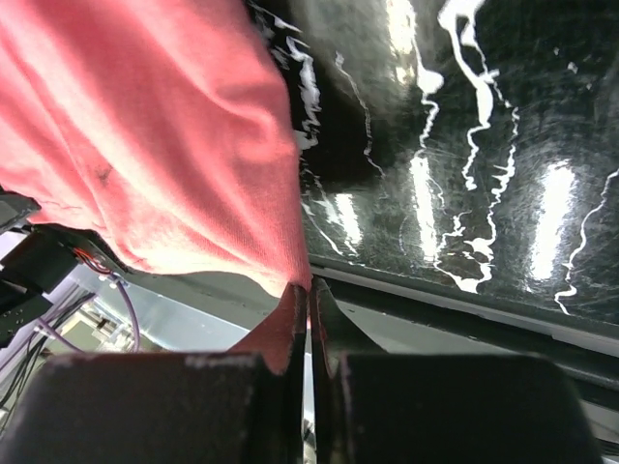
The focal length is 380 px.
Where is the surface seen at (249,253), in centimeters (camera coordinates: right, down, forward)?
(-2.5, 0.7, 14.5)

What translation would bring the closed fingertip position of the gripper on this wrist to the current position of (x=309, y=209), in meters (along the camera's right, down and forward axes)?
(0.000, -0.032, 0.030)

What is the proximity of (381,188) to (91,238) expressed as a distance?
1.229ft

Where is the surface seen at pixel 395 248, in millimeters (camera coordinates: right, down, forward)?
(37, 6, 171)

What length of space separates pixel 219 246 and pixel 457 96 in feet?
0.341

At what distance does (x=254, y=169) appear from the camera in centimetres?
13.3

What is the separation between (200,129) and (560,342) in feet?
0.602

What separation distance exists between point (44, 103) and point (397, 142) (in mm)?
169

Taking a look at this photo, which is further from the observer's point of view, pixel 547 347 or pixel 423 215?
pixel 547 347

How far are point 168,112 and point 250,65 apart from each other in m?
0.039

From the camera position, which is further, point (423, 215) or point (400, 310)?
point (400, 310)

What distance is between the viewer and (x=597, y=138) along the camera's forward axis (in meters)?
0.095

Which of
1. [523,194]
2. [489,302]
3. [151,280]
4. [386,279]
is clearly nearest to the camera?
[523,194]

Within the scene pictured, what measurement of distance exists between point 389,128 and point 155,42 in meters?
0.082

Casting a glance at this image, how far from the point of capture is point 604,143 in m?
0.095

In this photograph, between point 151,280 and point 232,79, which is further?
point 151,280

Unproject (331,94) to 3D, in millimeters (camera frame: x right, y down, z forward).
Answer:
(6, -46, 123)

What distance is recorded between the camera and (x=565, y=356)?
0.178m

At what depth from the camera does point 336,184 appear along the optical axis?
156 mm

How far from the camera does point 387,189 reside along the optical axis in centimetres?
14.5

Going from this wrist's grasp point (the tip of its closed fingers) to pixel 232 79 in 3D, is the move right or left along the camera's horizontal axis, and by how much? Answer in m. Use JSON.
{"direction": "left", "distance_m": 0.024}

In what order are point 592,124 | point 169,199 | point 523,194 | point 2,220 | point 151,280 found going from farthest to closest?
point 151,280 → point 2,220 → point 169,199 → point 523,194 → point 592,124

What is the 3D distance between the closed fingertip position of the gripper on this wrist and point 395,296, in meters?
0.079

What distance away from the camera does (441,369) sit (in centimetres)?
3.3

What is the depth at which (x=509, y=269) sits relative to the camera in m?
0.146

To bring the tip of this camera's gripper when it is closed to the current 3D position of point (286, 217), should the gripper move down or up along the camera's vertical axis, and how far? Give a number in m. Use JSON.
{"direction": "up", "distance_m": 0.026}

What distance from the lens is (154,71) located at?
13.1cm
